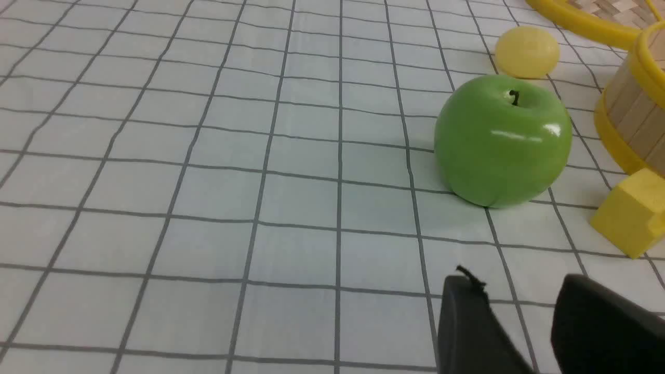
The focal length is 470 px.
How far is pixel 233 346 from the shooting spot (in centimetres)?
21.8

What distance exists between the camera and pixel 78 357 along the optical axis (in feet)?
0.676

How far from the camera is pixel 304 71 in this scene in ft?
1.278

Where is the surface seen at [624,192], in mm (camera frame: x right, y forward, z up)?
(172, 281, 0)

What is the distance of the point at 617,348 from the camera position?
0.298ft

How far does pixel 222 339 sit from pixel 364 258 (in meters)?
0.087

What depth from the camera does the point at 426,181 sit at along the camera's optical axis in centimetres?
31.4

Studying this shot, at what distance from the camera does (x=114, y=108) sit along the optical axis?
0.326 meters

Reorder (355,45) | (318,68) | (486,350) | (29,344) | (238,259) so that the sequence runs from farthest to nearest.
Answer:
(355,45) → (318,68) → (238,259) → (29,344) → (486,350)

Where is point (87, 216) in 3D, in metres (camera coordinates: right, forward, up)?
(-0.137, 0.260, -0.013)

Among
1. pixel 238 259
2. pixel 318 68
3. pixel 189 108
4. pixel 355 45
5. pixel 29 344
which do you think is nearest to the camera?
pixel 29 344

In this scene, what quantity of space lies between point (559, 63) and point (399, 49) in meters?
0.160

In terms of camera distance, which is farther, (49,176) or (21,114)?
(21,114)

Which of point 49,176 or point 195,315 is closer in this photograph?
point 195,315

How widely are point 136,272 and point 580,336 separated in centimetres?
20.6

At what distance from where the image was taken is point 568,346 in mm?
107

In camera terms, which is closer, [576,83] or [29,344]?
[29,344]

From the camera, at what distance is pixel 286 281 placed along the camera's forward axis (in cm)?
24.6

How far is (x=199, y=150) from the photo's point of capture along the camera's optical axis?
1.008ft

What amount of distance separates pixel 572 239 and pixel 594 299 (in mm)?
215

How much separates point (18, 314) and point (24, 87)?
0.618 feet

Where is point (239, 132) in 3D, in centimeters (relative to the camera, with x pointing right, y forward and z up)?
(-6.6, 32.5, 4.2)

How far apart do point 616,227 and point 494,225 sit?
7.4 centimetres
